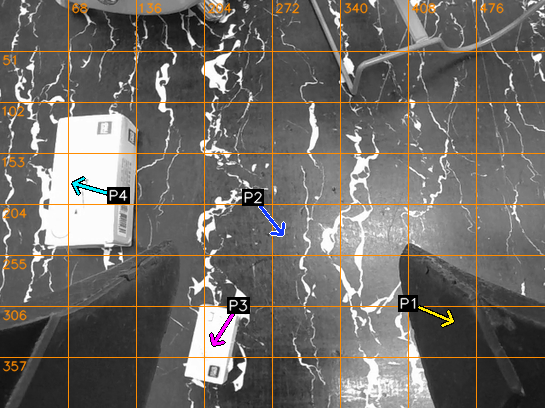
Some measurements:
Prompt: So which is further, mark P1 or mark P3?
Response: mark P3

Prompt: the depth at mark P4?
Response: 12.1 inches

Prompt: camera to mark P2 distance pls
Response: 12.4 inches

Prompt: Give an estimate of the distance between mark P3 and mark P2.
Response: 4.1 inches

